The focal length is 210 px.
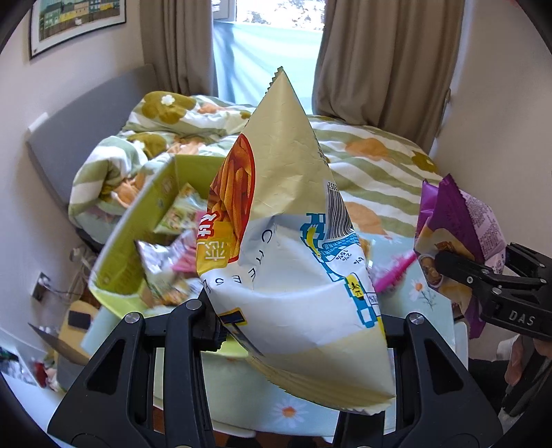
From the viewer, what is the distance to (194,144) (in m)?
0.981

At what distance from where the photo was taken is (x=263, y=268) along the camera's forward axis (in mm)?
71

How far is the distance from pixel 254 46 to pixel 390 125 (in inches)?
43.54

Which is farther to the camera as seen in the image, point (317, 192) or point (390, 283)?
point (390, 283)

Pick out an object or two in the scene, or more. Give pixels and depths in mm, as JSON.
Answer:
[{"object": "yellow-green cardboard box", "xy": [138, 235], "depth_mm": 303}, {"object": "pink packet", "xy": [393, 272], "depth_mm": 303}]

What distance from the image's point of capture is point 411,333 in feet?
0.184

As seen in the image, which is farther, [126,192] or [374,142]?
[374,142]

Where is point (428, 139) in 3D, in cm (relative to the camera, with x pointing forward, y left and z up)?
(116.3, -109.5, 51.3)

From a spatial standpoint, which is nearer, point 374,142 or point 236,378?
point 236,378

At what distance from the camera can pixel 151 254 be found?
289mm

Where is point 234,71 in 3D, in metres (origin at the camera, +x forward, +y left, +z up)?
(1.315, 0.306, 1.046)

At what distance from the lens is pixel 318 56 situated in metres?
0.982

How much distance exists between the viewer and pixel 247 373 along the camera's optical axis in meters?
0.248

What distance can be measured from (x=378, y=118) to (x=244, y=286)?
144.1cm

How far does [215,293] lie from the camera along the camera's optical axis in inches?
2.74

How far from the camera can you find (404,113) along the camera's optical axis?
1148mm

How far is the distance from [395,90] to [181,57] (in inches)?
55.39

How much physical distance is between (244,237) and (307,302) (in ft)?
0.106
